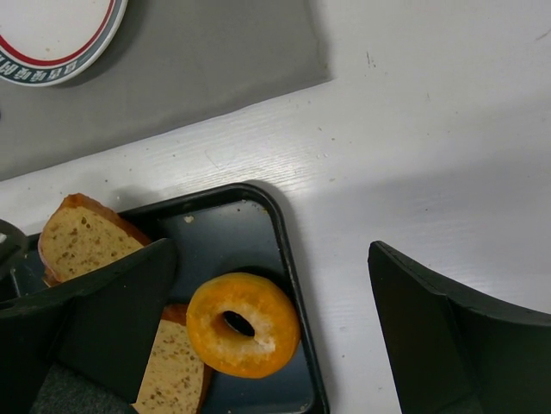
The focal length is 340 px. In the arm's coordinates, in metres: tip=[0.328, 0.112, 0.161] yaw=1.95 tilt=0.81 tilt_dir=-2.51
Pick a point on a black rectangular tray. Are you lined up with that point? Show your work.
Black rectangular tray: at (226, 228)
Spot straight below the gripper: (320, 211)
Offset right in the picture ≈ -0.085 m
Offset up in the picture ≈ -0.019 m
Picture right, in the arm's axes = (cos(yaw), sin(yaw)) = (cos(1.95), sin(1.95)) = (-0.370, 0.929)
Picture up, in the arm's axes = (-sin(yaw), cos(yaw)) = (-0.929, -0.370)
Move = offset right · picture right + offset up · picture up = -0.085 · (-0.370, 0.929) + (-0.019) · (-0.929, -0.370) = (0.049, -0.072) m
New position = tip + move = (0.328, 0.112) + (0.049, -0.072) = (0.377, 0.040) m
Length of the move = √(0.049² + (-0.072)²) = 0.087 m
Lined up (within 0.02 m)? 0.087 ≥ 0.02, so no
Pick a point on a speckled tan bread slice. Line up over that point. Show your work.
Speckled tan bread slice: at (176, 379)
Spot straight below the gripper: (320, 211)
Offset right in the picture ≈ -0.129 m
Offset up in the picture ≈ -0.159 m
Picture right, in the arm's axes = (cos(yaw), sin(yaw)) = (cos(1.95), sin(1.95)) = (-0.370, 0.929)
Picture up, in the arm's axes = (-sin(yaw), cos(yaw)) = (-0.929, -0.370)
Move = offset right · picture right + offset up · picture up = -0.129 · (-0.370, 0.929) + (-0.159) · (-0.929, -0.370) = (0.195, -0.061) m
New position = tip + move = (0.328, 0.112) + (0.195, -0.061) = (0.523, 0.051) m
Length of the move = √(0.195² + (-0.061)²) = 0.204 m
Lined up before the move (within 0.02 m)? 0.204 ≥ 0.02, so no
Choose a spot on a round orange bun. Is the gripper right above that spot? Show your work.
Round orange bun: at (236, 354)
Spot straight below the gripper: (320, 211)
Offset right in the picture ≈ -0.061 m
Offset up in the picture ≈ -0.117 m
Picture right, in the arm's axes = (cos(yaw), sin(yaw)) = (cos(1.95), sin(1.95)) = (-0.370, 0.929)
Picture up, in the arm's axes = (-sin(yaw), cos(yaw)) = (-0.929, -0.370)
Move = offset right · picture right + offset up · picture up = -0.061 · (-0.370, 0.929) + (-0.117) · (-0.929, -0.370) = (0.131, -0.013) m
New position = tip + move = (0.328, 0.112) + (0.131, -0.013) = (0.459, 0.099) m
Length of the move = √(0.131² + (-0.013)²) = 0.132 m
Lined up (within 0.02 m)? 0.132 ≥ 0.02, so no
